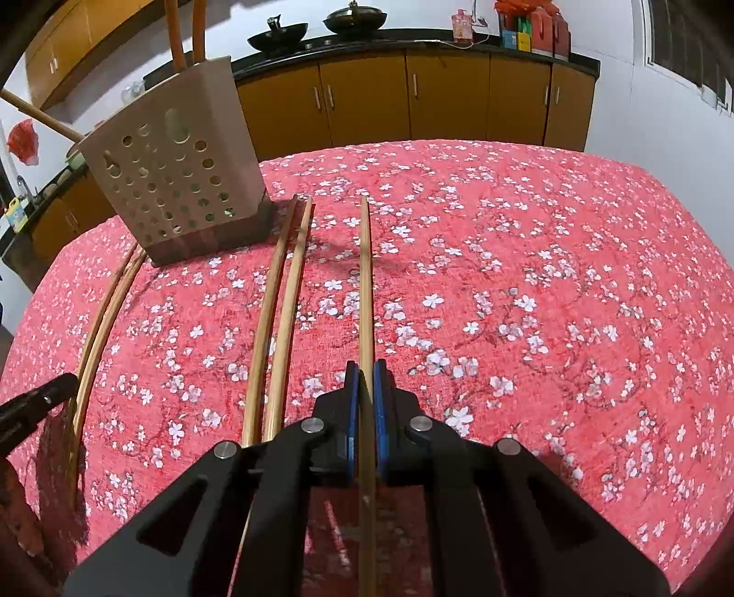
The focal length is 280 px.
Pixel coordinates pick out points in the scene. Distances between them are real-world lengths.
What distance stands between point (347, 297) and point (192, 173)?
5.53 inches

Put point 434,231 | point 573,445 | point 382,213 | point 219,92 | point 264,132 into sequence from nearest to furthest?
point 573,445 < point 219,92 < point 434,231 < point 382,213 < point 264,132

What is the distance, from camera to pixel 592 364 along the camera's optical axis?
115 mm

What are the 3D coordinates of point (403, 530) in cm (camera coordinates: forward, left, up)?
(8.6, -1.5, -9.4)

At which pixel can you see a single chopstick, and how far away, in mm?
(365, 285), 165 mm

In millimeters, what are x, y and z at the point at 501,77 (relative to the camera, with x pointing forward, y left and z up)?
(951, -661, 1078)

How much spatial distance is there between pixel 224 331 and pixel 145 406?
0.076 metres

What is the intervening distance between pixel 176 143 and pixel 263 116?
4.024ft

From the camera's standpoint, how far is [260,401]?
0.128 metres

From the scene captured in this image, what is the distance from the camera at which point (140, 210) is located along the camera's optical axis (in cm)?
16.8

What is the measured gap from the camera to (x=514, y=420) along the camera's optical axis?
0.354ft

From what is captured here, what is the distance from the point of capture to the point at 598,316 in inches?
5.22

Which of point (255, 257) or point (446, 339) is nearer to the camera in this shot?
point (446, 339)

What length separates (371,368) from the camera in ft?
0.426

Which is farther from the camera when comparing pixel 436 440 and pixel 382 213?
pixel 382 213

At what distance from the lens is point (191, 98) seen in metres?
0.114

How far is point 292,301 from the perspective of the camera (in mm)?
165
